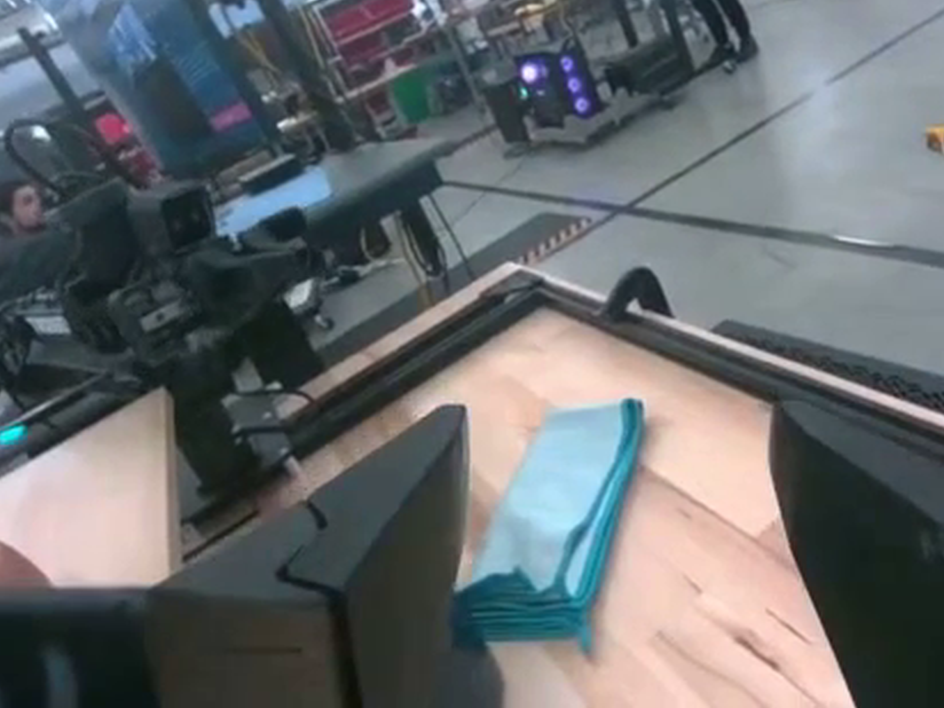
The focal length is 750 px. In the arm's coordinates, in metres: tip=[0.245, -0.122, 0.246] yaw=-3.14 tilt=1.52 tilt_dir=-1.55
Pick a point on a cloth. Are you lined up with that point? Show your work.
Cloth: pixel (528, 596)
Spot straight below the gripper: below the picture
Error right in the picture ≈ -0.114 m
Error up in the picture ≈ 0.239 m
Picture right, in the arm's axes = (cos(yaw), sin(yaw)) = (cos(-3.14), sin(-3.14)) = (-1.000, -0.002)
Picture up, in the arm's axes = (-sin(yaw), cos(yaw)) = (0.002, -1.000)
Move = error right * picture right + error up * picture up = -0.114 * (-1.000, -0.002) + 0.239 * (0.002, -1.000) = (0.114, -0.239) m
New position = tip + move = (0.245, -0.122) + (0.114, -0.239) = (0.359, -0.361) m
Distance to move = sqrt(0.114^2 + (-0.239)^2) = 0.265 m
Lined up (within 0.02 m)? 0.265 >= 0.02, so no
